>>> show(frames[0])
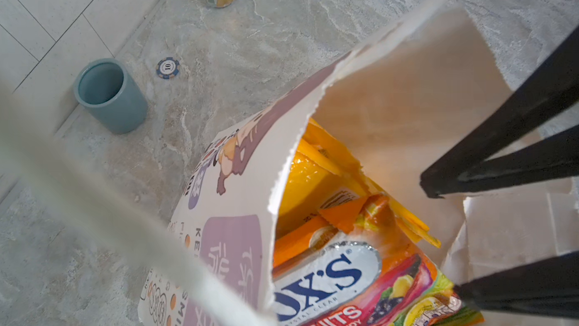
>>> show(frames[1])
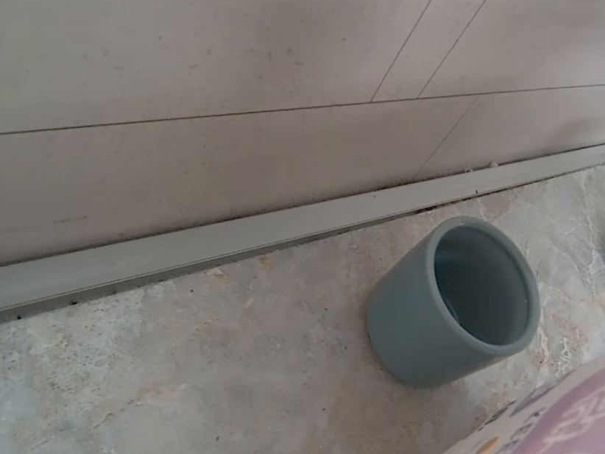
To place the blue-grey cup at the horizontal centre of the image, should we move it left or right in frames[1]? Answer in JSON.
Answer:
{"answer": "left"}
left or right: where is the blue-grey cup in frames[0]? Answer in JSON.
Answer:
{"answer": "left"}
